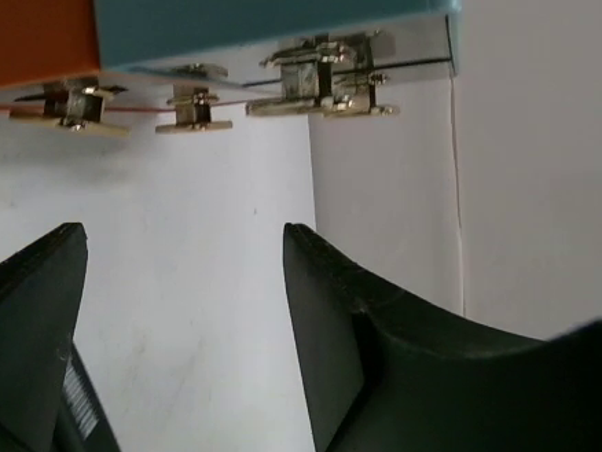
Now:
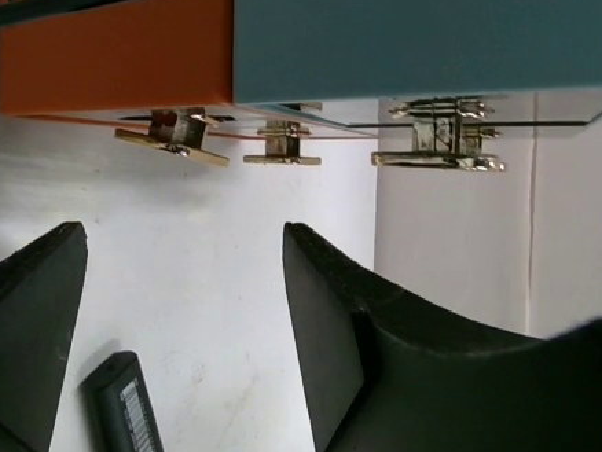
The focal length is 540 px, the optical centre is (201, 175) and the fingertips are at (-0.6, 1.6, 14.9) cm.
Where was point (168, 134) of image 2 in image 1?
[63, 111]
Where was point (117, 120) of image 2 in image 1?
[10, 103]
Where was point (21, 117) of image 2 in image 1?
out of view
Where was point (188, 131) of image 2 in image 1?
[86, 106]
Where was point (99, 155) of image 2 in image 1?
[1, 140]
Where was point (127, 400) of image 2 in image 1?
[64, 375]
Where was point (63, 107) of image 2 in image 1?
out of view
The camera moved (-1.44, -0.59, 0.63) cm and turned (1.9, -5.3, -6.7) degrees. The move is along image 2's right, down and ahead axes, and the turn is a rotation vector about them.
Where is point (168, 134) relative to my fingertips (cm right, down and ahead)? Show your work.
In image 1: (63, 111)
Lens distortion: small
With the camera's turn undone = (63, 111) rotated by (-1.9, 5.3, 6.7) degrees = (123, 118)
Parallax in x = 123 - 168 = -45 px
Pixels from centre = 123 - 201 = -78 px
Depth = (focal length · move right - pixels from centre · move ahead) / parallax = (540 · (-1.44) - (-78) · 0.63) / (-45) = (-777.6 - (-49.14)) / (-45) = -728.46 / (-45) = 16.2 cm
Right of the camera = (x - centre x) · depth / focal length = (168 - 201) · 16.2 / 540 = -1.0 cm
Down from the camera = (y - centre y) · depth / focal length = (134 - 175) · 16.2 / 540 = -1.2 cm
Offset = (right, down, depth) - fingertips = (-1.0, -1.2, 16.2) - (-0.6, 1.6, 14.9) = (-0.4, -2.8, 1.3) cm
Between the fingers? no
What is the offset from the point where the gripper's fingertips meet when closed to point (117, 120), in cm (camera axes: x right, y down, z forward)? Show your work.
In image 1: (10, 103)
Lens distortion: small
With the camera's turn undone = (10, 103) rotated by (-1.9, 5.3, 6.7) degrees = (73, 105)
Parallax in x = 73 - 117 = -44 px
Pixels from centre = 73 - 201 = -128 px
Depth = (focal length · move right - pixels from centre · move ahead) / parallax = (540 · (-1.44) - (-128) · 0.63) / (-44) = (-777.6 - (-80.64)) / (-44) = -696.96 / (-44) = 15.8 cm
Right of the camera = (x - centre x) · depth / focal length = (117 - 201) · 15.8 / 540 = -2.5 cm
Down from the camera = (y - centre y) · depth / focal length = (120 - 175) · 15.8 / 540 = -1.6 cm
Offset = (right, down, depth) - fingertips = (-2.5, -1.6, 15.8) - (-0.6, 1.6, 14.9) = (-1.9, -3.2, 0.9) cm
Between the fingers? no
